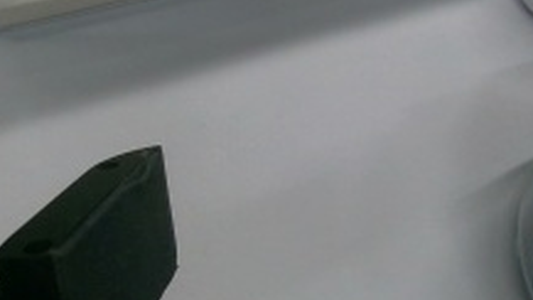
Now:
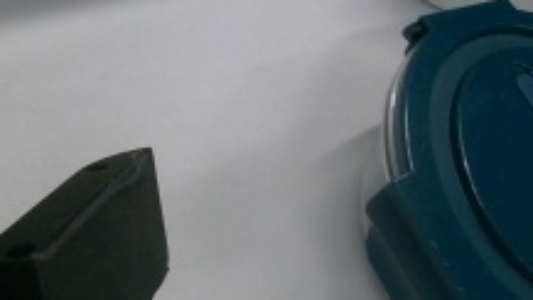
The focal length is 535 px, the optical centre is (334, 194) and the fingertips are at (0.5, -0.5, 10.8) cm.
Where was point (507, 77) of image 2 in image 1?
out of view
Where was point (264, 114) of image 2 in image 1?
[420, 151]
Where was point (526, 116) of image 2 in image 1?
out of view
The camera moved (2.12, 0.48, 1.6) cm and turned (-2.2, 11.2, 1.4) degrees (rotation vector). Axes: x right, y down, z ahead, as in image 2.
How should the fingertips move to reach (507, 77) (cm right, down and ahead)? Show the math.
In image 1: out of view, so can't triangulate
Depth by eye ≈ 19.2 cm
Right of the camera = (x - centre x) · depth / focal length = (507 - 334) · 19.2 / 535 = 6.2 cm
Down from the camera = (y - centre y) · depth / focal length = (77 - 194) · 19.2 / 535 = -4.2 cm
Offset = (right, down, depth) - fingertips = (6.2, -4.2, 19.2) - (0.5, -0.5, 10.8) = (5.7, -3.7, 8.4) cm
Between the fingers? no
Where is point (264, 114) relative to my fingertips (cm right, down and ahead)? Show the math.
In image 1: (420, 151)
Lens distortion: small
With the camera's turn undone = (420, 151) rotated by (2.2, -11.2, -1.4) degrees = (313, 130)
Parallax in x = 313 - 264 = 49 px
Pixels from centre = 313 - 334 = -21 px
Depth = (focal length · move right - pixels from centre · move ahead) / parallax = (535 · 2.12 - (-21) · 1.6) / 49 = (1134.2 - (-33.6)) / 49 = 1167.8 / 49 = 23.8 cm
Right of the camera = (x - centre x) · depth / focal length = (264 - 334) · 23.8 / 535 = -3.1 cm
Down from the camera = (y - centre y) · depth / focal length = (114 - 194) · 23.8 / 535 = -3.6 cm
Offset = (right, down, depth) - fingertips = (-3.1, -3.6, 23.8) - (0.5, -0.5, 10.8) = (-3.6, -3.1, 13.0) cm
Between the fingers? no
